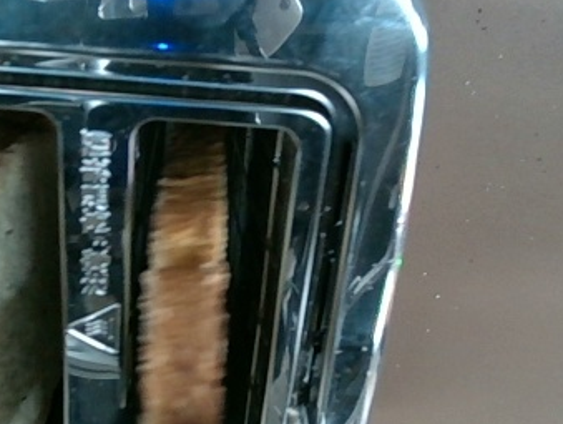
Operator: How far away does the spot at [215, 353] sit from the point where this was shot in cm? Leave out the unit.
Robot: 13.1
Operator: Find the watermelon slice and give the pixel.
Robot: Not visible.
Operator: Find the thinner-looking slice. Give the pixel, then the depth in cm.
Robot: [185, 345], 12.9 cm
